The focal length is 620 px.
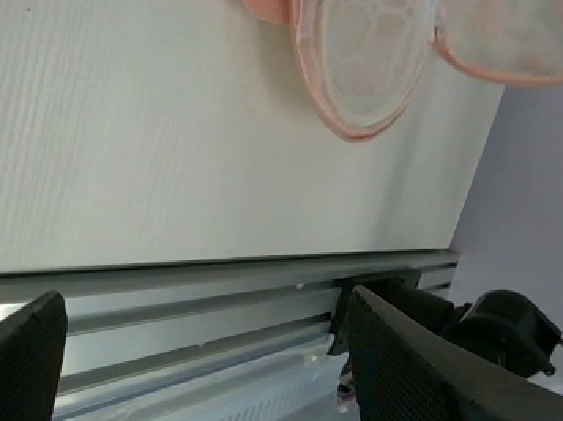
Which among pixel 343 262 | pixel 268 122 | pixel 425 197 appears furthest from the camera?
pixel 425 197

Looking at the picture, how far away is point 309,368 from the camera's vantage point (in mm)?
518

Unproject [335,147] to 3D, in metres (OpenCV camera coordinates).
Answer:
(0.035, -0.043, 0.431)

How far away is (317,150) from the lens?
41.0 cm

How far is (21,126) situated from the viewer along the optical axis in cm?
20.7

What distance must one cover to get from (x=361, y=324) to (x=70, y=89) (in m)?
0.14

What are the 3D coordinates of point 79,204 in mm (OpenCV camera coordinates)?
(-82, -3, 242)

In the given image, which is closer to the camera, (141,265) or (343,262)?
(141,265)

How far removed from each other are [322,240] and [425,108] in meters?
0.18

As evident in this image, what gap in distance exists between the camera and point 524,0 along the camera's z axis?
451 mm

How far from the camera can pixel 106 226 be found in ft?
0.85

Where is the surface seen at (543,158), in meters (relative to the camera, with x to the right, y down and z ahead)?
(0.335, -0.067, 0.841)

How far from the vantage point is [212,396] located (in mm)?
388

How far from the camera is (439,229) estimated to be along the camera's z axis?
75.0cm

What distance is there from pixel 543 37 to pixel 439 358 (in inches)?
16.19

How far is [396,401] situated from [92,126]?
170 millimetres

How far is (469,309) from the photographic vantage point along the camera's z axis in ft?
1.91

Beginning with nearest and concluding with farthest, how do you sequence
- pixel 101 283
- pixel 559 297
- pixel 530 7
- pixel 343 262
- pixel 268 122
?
pixel 101 283
pixel 268 122
pixel 530 7
pixel 343 262
pixel 559 297

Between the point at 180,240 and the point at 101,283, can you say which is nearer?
the point at 101,283

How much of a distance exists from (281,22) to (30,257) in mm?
179

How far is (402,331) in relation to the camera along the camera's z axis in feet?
0.38

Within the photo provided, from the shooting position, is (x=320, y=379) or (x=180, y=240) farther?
(x=320, y=379)

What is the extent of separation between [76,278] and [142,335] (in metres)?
0.06
